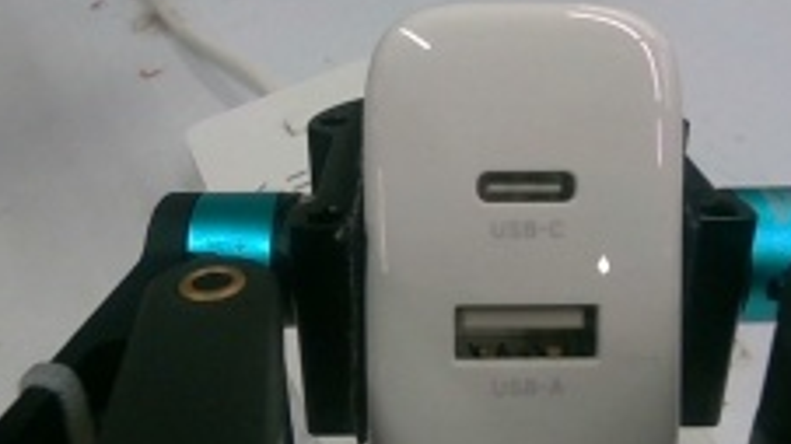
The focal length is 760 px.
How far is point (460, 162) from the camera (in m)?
0.083
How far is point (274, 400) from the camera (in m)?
0.061
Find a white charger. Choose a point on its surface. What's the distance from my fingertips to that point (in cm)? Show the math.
Where the fingertips would meet: at (490, 245), depth ≈ 11.2 cm
White charger: at (519, 96), depth ≈ 8.3 cm
Forward = object depth - fingertip depth = 8.3 - 11.2 = -2.9 cm
Right of the fingertips ≈ 0.1 cm
Down from the fingertips ≈ -1.8 cm
Straight-line distance = sqrt(forward^2 + right^2 + down^2) = sqrt((-2.9)^2 + 0.1^2 + (-1.8)^2) = 3.4 cm
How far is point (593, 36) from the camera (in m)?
0.083
